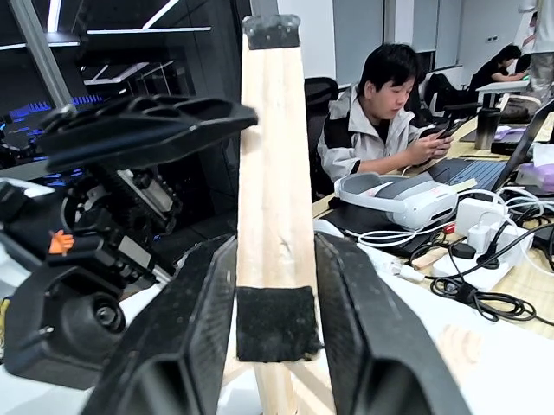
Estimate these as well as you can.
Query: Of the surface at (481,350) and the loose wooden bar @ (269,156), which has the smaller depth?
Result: The loose wooden bar @ (269,156).
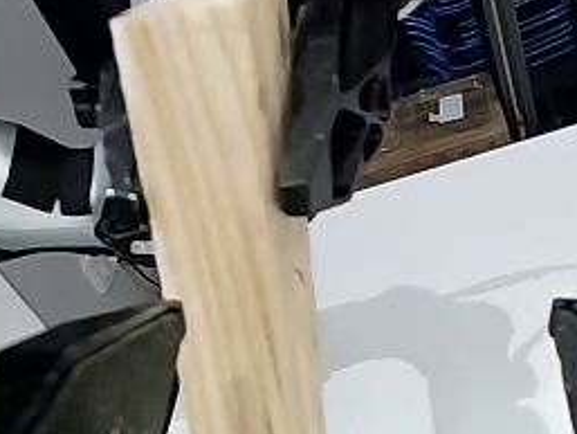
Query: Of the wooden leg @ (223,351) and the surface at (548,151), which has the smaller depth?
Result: The wooden leg @ (223,351).
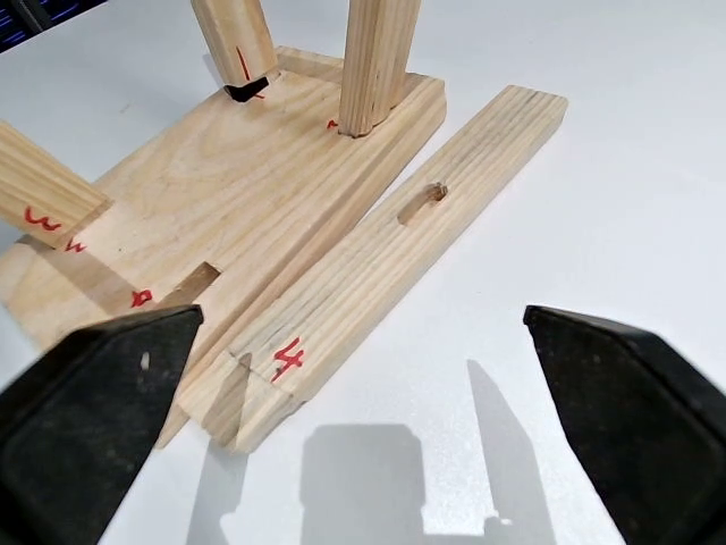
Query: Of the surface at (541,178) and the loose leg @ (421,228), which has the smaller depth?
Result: The loose leg @ (421,228).
